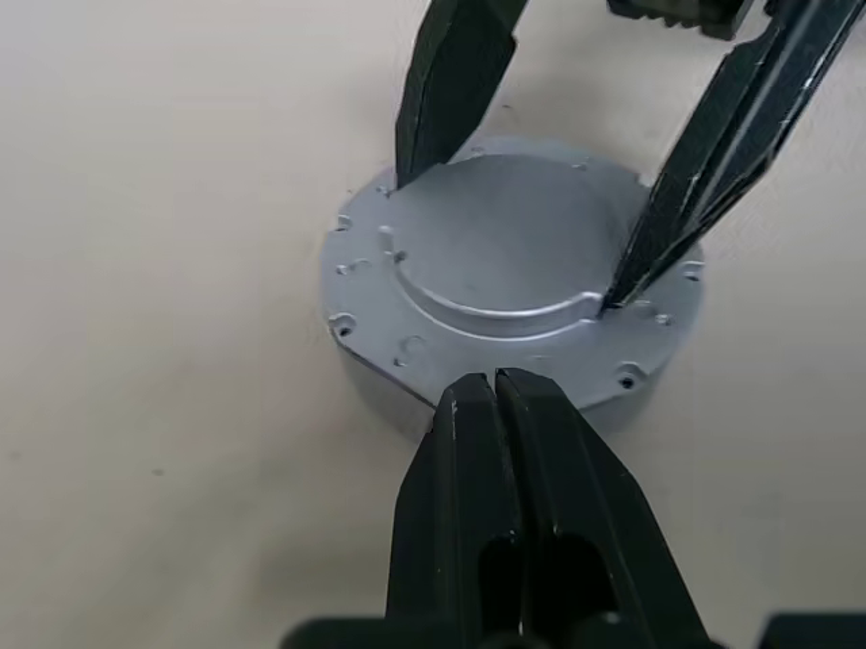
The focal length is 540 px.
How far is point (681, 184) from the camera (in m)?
0.104
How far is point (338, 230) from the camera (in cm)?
14.0
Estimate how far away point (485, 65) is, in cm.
13.5
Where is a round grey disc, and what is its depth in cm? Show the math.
Position in the image: (476, 269)
Opposite edges: (322, 266), (699, 276)
Apparent size = √((699 − 322)² + (276 − 266)²) = 377 px
Actual size ≈ 8.9 cm
Depth = focal length × actual size ÷ apparent size = 540 × 8.9 ÷ 377 = 12.7 cm
